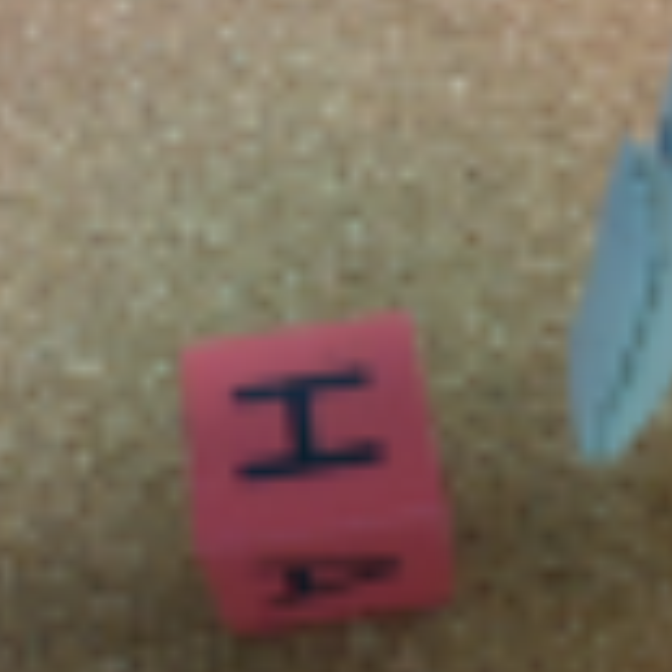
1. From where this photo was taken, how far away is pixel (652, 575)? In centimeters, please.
~20.4 centimeters.
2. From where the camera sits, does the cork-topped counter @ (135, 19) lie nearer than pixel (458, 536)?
No.
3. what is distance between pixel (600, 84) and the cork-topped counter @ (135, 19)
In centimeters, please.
~9.3 centimeters.
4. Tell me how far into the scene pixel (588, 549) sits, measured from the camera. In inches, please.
~8.1 inches.
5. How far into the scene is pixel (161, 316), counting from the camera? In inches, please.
~9.3 inches.
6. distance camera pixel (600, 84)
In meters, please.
~0.255 meters.
